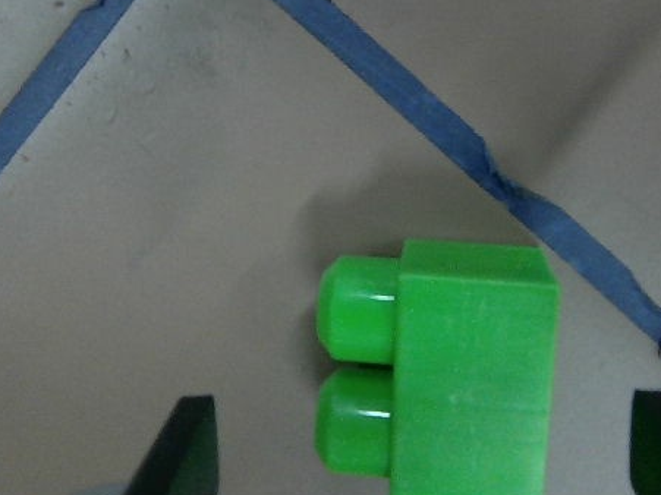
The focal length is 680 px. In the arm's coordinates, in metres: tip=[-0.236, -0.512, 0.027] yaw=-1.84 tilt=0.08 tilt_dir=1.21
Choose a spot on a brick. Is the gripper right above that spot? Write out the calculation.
Brick: pixel (455, 393)
Spot straight below the gripper: (419, 403)
Gap right in the image ≈ 0.009 m
Gap up in the image ≈ 0.002 m
Image right, in the arm's axes = (cos(yaw), sin(yaw)) = (cos(-1.84), sin(-1.84)) = (-0.266, -0.964)
Image up, in the arm's axes = (-sin(yaw), cos(yaw)) = (0.964, -0.266)
Move = gap right × image right + gap up × image up = 0.009 × (-0.266, -0.964) + 0.002 × (0.964, -0.266) = (0.000, -0.009) m
Target = tip + move = (-0.236, -0.512) + (0.000, -0.009) = (-0.236, -0.521) m
Length of the move = √(0.000² + (-0.009)²) = 0.009 m
Lined up (within 0.02 m)? 0.009 < 0.02, so yes
